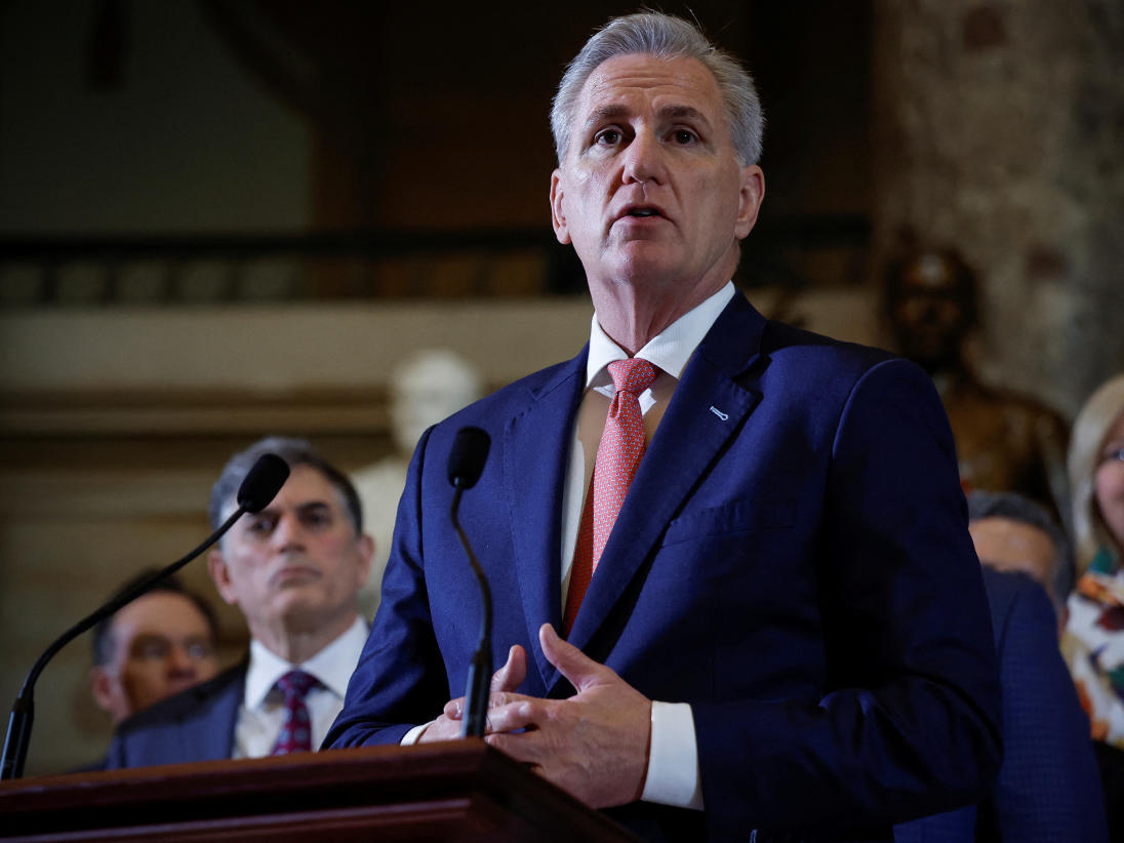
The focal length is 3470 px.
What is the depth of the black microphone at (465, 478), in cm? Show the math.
Edge pixels: (468, 427), (472, 736)
True size parallel to the image plane ~ 22.5 cm
Size in pixels = sqrt((472 - 468)**2 + (736 - 427)**2) = 309 px
Depth = focal length * true size / size in pixels = 3470 * 22.5 / 309 = 252.7 cm
